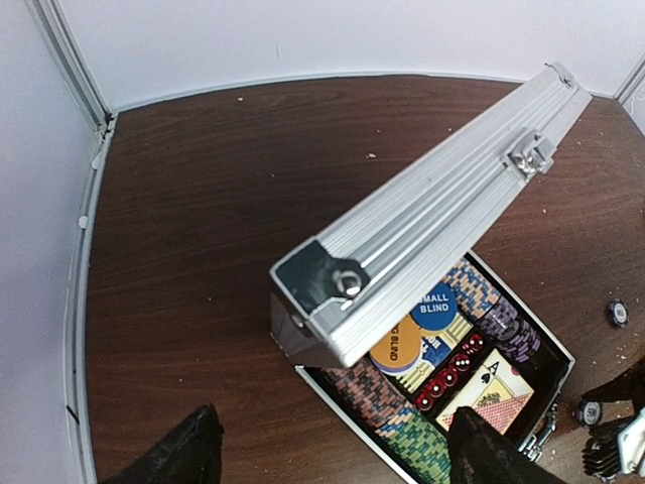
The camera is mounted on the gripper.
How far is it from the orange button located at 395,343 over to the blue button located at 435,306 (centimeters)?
5.5 centimeters.
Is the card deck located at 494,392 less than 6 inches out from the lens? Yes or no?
No.
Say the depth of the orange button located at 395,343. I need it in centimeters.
28.0 centimeters.
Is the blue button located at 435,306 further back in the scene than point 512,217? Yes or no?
No.
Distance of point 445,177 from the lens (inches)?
4.0 inches.
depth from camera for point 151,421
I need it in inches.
10.4 inches.
